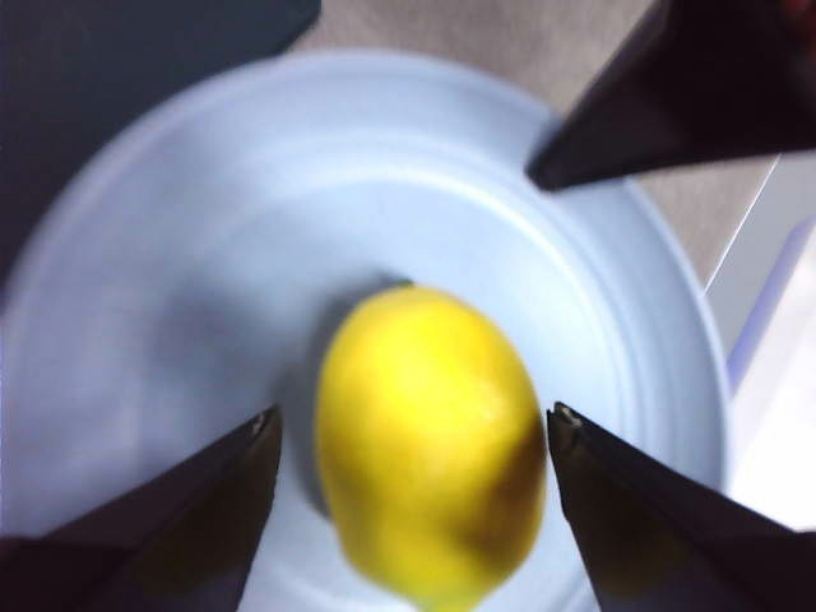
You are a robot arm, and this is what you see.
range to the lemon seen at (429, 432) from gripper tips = 0.4 inches.
